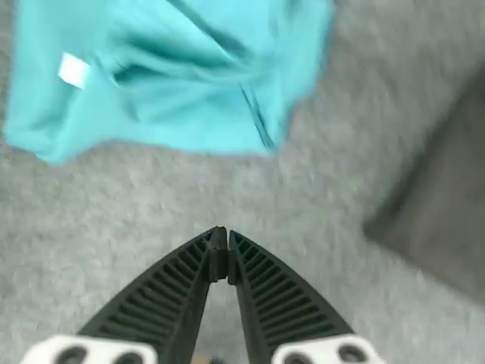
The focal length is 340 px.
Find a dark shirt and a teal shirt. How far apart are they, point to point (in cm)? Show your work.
Dark shirt: pixel (439, 219), depth ≈ 22.9 cm
Teal shirt: pixel (167, 76), depth ≈ 19.5 cm
Gap in the image plane ≈ 19.4 cm
Depth gap = 22.9 - 19.5 = 3.4 cm
Distance = sqrt(gap in the image plane^2 + depth gap^2) = sqrt(19.4^2 + 3.4^2) = 19.7 cm
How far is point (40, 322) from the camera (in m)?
0.262
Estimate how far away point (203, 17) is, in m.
0.190
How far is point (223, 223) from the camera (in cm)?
24.8
